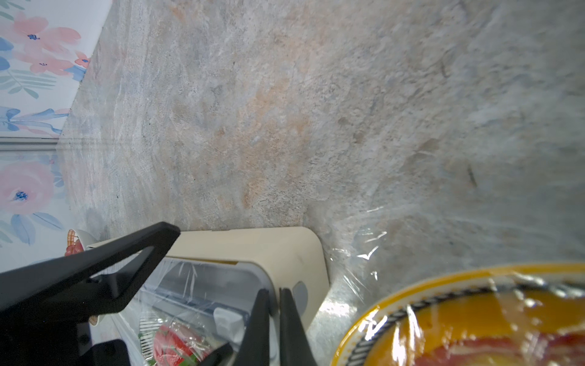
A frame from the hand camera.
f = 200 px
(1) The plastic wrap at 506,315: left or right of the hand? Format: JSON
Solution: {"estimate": "right"}
